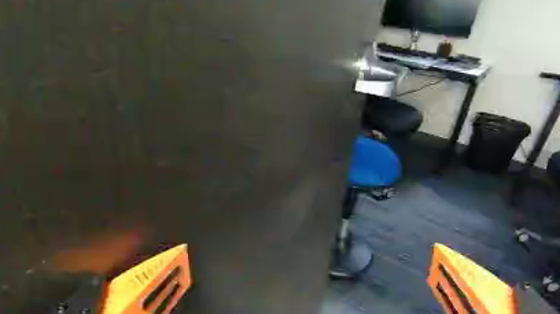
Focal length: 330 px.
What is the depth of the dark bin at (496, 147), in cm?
243.7
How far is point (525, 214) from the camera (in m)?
2.08
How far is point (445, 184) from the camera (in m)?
2.33
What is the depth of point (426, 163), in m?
2.60
